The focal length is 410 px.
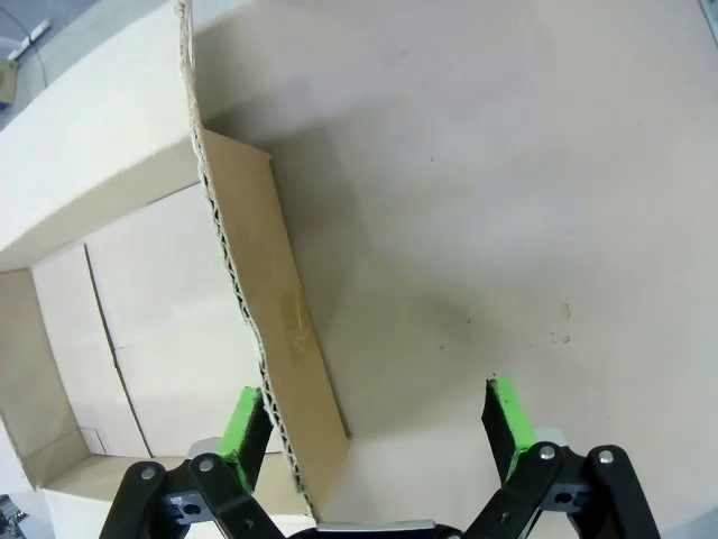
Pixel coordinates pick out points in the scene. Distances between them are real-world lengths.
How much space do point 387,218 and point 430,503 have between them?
0.25 metres

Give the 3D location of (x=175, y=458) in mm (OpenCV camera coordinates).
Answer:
(-188, 184, 358)

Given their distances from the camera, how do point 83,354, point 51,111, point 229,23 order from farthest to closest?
point 83,354
point 229,23
point 51,111

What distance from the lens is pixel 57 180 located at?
236 millimetres

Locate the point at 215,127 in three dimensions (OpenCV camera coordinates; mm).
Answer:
(-121, -127, 310)

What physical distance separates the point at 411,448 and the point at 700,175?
1.103ft

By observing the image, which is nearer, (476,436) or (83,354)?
(476,436)

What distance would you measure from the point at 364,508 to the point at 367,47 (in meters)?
0.39

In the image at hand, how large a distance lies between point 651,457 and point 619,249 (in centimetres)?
19.8

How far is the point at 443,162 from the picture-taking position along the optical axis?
282 millimetres

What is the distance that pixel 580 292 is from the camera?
0.27 meters

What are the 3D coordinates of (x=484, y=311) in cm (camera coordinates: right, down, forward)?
(9.2, 2.4, 29.0)

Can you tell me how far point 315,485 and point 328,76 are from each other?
29.2cm

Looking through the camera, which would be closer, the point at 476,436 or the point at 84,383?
the point at 476,436

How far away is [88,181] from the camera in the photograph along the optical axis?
22.8cm

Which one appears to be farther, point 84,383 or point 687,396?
point 84,383

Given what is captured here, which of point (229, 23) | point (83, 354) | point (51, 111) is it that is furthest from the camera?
point (83, 354)

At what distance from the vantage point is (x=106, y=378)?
36.7 cm

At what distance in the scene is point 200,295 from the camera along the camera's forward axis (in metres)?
0.33

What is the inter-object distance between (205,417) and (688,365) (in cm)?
43.8

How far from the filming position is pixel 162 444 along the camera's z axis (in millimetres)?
363

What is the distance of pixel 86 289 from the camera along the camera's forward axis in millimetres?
355

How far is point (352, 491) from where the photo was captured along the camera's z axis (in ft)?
1.09
